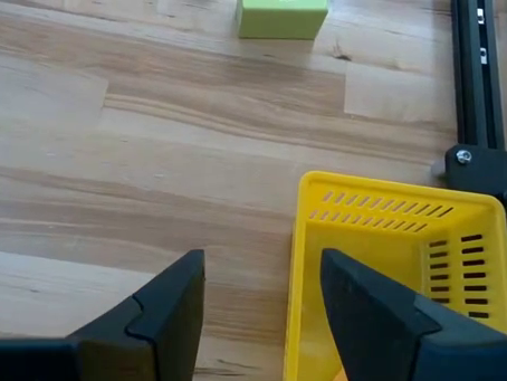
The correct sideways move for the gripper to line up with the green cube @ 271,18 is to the right.
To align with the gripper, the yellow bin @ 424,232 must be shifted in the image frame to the left.
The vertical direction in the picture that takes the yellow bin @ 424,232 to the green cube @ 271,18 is up.
